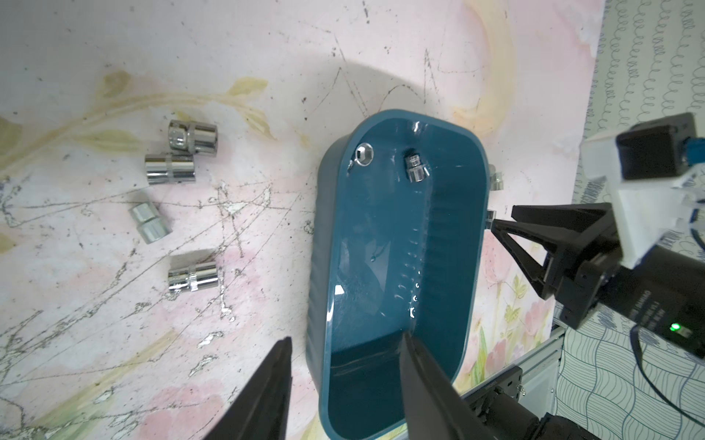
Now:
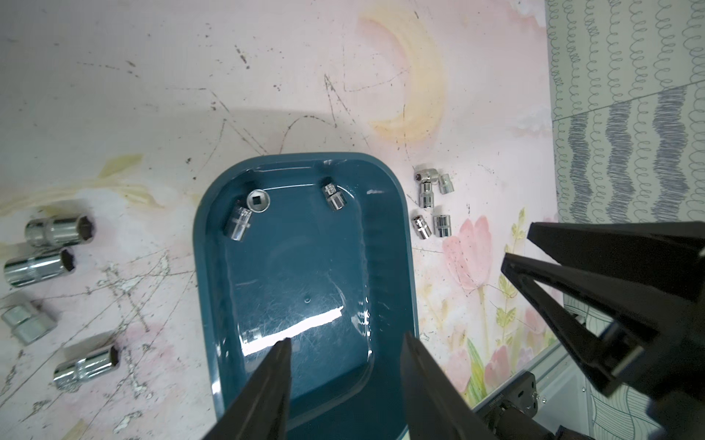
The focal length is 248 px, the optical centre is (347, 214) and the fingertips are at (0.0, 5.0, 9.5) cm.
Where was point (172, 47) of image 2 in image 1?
out of view
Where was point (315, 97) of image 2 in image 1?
[414, 69]
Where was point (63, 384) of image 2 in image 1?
[175, 288]
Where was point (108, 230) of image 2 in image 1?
[226, 149]
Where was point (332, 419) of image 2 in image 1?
[376, 371]
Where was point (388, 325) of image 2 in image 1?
[436, 298]
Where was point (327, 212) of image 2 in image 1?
[404, 182]
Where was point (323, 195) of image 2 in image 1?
[405, 165]
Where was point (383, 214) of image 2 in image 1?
[460, 194]
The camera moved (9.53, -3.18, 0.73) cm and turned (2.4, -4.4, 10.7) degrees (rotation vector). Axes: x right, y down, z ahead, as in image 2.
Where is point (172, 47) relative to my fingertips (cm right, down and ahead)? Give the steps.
In image 1: out of view, so can't triangulate
Estimated depth ≈ 19.6 cm
Right of the camera ≈ -13.9 cm
Down from the camera ≈ -12.4 cm
From the fingertips = (right, down, depth) - fingertips = (-13.9, -12.4, 19.6) - (0.0, 5.0, 9.5) = (-13.9, -17.4, 10.1) cm
Is that point where the fingertips would close? no
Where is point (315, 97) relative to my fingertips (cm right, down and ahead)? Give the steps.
In image 1: (414, 69)
Lens distortion: small
Corrected for the turn = (414, 69) rotated by (-2.4, 4.4, -10.7) degrees = (406, 68)
Disparity in x = 406 - 315 = 91 px
Pixels from centre = 406 - 347 = 59 px
Depth = (focal length × move right - pixels from centre × move ahead) / disparity = (248 × 9.53 - 59 × 0.73) / 91 = (2363.44 - 43.07) / 91 = 2320.37 / 91 = 25.5 cm
Right of the camera ≈ -3.3 cm
Down from the camera ≈ -11.3 cm
From the fingertips = (right, down, depth) - fingertips = (-3.3, -11.3, 25.5) - (0.0, 5.0, 9.5) = (-3.3, -16.3, 16.0) cm
Is that point where the fingertips would close? no
